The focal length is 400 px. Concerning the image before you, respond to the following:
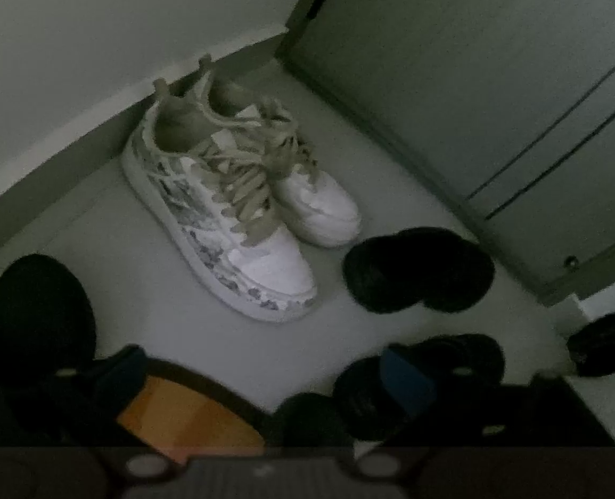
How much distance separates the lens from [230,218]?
40.4 centimetres

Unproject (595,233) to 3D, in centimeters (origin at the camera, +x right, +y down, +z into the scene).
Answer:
(49.6, -2.8, 55.0)

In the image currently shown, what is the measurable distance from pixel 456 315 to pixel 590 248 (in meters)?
0.297

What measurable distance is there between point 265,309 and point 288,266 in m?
0.052

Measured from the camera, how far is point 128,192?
0.436 metres

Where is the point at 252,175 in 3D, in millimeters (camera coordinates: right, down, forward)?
(-58, -79, 418)

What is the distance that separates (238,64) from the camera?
0.581 m

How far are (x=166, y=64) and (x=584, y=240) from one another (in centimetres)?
70.8

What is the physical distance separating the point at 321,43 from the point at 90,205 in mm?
497

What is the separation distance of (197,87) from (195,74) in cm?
4.9

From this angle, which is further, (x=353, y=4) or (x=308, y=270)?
(x=353, y=4)

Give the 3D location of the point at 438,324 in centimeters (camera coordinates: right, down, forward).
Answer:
(18.4, 10.4, 52.9)

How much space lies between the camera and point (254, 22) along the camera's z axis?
1.858 ft

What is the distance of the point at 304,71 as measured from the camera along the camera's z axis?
2.270 feet

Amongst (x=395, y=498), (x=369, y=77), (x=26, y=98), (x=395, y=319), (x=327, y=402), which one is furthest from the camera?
(x=369, y=77)

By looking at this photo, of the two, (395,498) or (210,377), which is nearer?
(395,498)

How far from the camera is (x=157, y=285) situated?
1.302 ft

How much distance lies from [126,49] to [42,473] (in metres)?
0.447

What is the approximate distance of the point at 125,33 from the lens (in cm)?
35.5

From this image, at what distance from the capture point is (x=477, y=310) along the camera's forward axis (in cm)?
57.4

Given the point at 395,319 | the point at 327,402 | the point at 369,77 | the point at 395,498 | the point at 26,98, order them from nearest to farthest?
the point at 395,498 → the point at 26,98 → the point at 327,402 → the point at 395,319 → the point at 369,77

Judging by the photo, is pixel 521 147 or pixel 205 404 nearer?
pixel 205 404

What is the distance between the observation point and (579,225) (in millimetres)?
563
